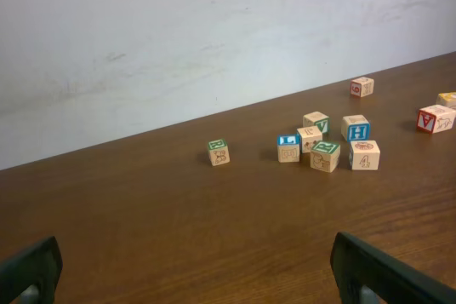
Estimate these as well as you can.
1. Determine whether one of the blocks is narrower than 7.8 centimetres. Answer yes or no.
yes
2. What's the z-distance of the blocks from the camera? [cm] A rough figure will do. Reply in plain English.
The blocks sit about 37 centimetres away.
